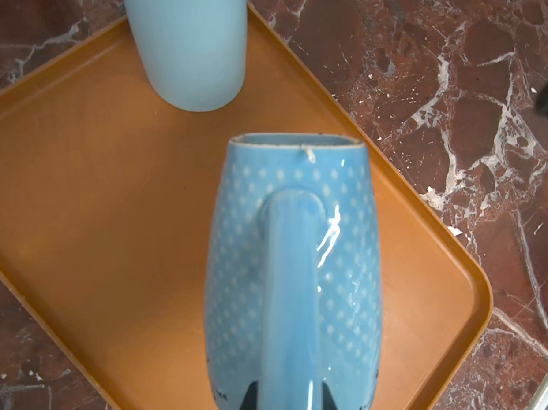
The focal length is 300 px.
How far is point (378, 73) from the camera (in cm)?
29.6
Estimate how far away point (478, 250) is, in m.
0.283
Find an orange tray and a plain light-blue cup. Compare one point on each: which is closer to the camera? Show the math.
Orange tray: pixel (73, 175), depth ~ 22.1 cm
Plain light-blue cup: pixel (187, 5), depth ~ 16.6 cm
Depths: 16.6 < 22.1
Closer to the camera: plain light-blue cup
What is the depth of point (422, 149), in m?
0.291
